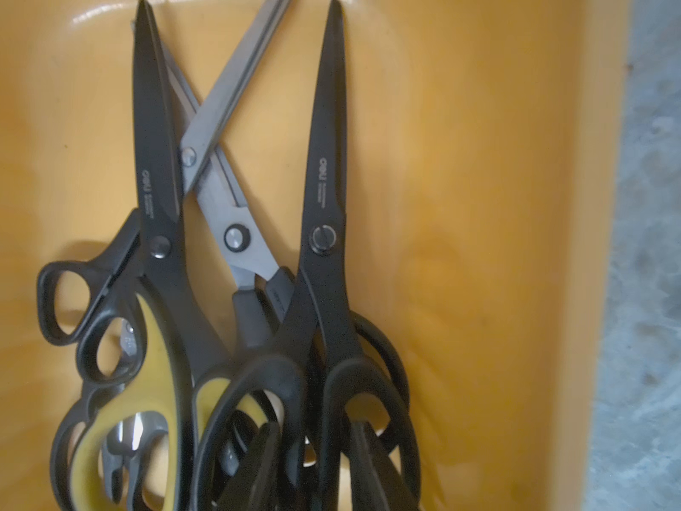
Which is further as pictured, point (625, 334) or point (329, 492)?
point (625, 334)

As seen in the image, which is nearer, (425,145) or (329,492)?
(329,492)

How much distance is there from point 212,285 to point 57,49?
99 millimetres

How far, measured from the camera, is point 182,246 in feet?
0.310

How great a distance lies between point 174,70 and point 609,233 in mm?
168

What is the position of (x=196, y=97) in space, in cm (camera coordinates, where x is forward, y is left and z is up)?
(10.5, 5.4, 5.5)

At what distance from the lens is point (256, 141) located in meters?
0.109

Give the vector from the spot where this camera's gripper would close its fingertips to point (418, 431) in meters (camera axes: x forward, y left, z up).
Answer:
(0.024, -0.039, -0.011)

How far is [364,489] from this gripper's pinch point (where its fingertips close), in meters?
0.027

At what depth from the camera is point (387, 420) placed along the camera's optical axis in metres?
0.100

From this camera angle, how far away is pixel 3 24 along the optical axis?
0.296 feet

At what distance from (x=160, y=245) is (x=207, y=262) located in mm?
19

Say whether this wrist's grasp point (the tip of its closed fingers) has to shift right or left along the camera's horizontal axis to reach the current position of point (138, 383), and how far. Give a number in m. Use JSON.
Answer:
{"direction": "left", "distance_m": 0.060}

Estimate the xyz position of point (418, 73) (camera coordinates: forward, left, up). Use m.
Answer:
(0.110, -0.027, 0.061)

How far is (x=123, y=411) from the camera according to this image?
8.8 cm

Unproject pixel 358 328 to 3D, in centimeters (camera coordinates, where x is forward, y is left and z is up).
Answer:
(10.0, -0.6, -2.4)

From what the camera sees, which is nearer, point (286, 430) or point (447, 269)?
point (286, 430)

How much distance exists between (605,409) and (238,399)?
5.43 inches

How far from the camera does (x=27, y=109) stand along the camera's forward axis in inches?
3.94

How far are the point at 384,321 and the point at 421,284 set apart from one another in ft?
0.063

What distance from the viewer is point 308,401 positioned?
3.55 inches

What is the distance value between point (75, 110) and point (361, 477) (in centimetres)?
15.8

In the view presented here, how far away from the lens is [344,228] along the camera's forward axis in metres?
0.091

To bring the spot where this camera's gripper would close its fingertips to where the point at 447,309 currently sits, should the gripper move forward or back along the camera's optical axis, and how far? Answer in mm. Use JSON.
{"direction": "forward", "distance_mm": 20}

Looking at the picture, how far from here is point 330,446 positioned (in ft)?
0.277
